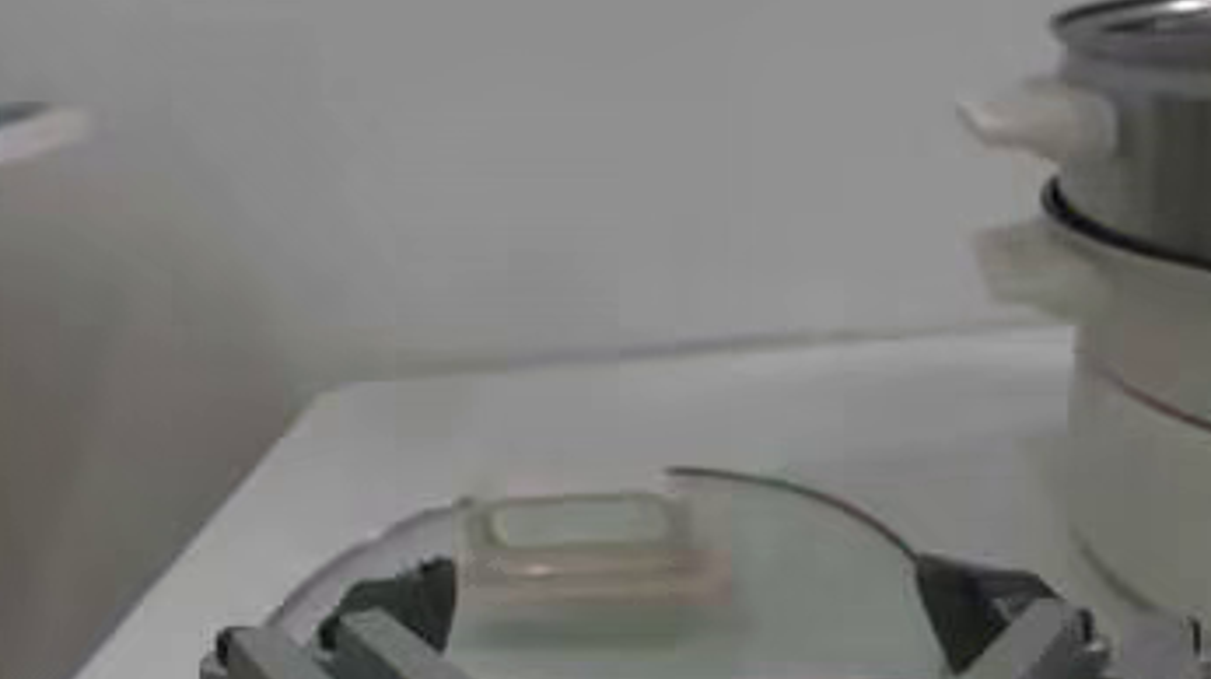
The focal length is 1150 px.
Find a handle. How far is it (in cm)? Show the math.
Location: (1051, 120)
Opposite edges: (964, 120), (1114, 120)
Apparent size = 1114 - 964 = 150 px
Actual size ~ 5.3 cm
Distance from the camera = focal length * actual size / apparent size = 1150 * 5.3 / 150 = 40.6 cm
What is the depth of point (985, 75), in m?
0.725
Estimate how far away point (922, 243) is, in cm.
75.9
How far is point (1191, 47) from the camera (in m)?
0.357
